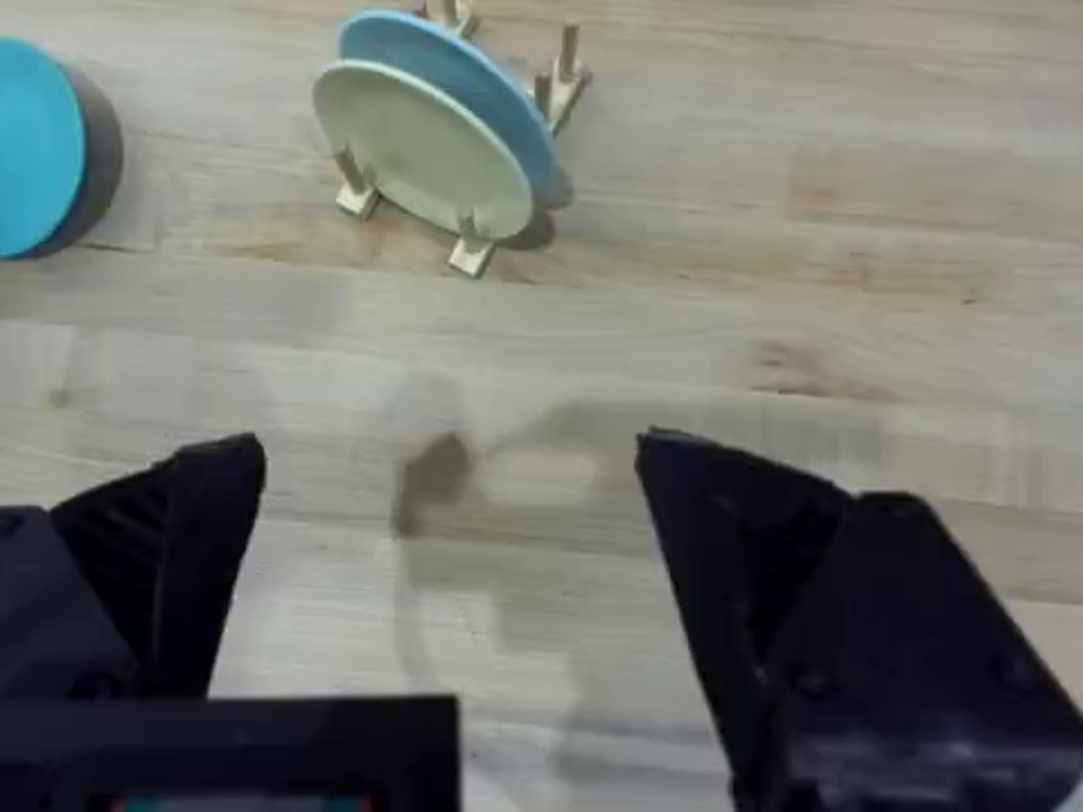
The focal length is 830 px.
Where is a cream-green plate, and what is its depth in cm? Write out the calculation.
Pixel: (423, 145)
Edge pixels: (321, 75), (523, 226)
Apparent size = √((523 - 321)² + (226 - 75)²) = 252 px
True size ≈ 11.1 cm
Depth = focal length × true size / apparent size = 830 × 11.1 / 252 = 36.6 cm
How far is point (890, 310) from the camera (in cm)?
42.6
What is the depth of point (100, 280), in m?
0.45
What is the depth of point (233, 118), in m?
0.45
